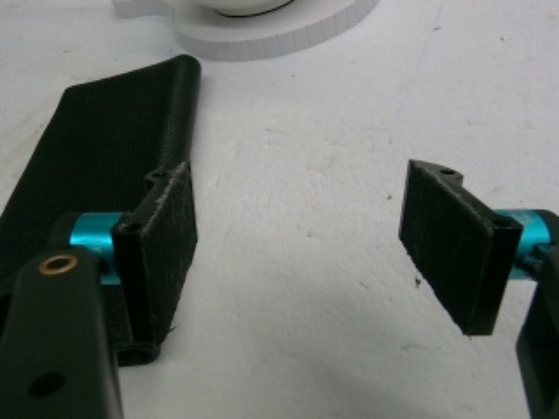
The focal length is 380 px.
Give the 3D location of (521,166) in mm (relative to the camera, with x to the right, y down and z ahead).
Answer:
(101, -18, 161)

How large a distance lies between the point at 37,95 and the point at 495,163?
31.9cm

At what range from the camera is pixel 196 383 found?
132mm

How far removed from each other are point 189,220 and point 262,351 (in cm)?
5.8

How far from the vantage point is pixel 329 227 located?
0.16 metres

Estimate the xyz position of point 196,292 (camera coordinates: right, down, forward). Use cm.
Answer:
(-3.4, 3.4, 15.4)

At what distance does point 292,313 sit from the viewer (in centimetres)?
14.1

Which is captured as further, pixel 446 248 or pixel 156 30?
pixel 156 30

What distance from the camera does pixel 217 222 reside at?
6.88 inches

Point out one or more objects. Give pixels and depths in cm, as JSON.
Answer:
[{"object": "wallet", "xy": [109, 147], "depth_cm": 19.5}]

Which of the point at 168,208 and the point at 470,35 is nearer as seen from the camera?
the point at 168,208

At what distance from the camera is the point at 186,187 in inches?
4.22

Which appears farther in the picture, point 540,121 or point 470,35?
point 470,35

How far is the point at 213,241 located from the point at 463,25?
0.656ft

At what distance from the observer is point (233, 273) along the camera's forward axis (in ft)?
0.51

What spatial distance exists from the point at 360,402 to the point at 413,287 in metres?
0.04

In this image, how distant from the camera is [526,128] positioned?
17.3 cm

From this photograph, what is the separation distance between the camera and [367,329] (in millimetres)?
132
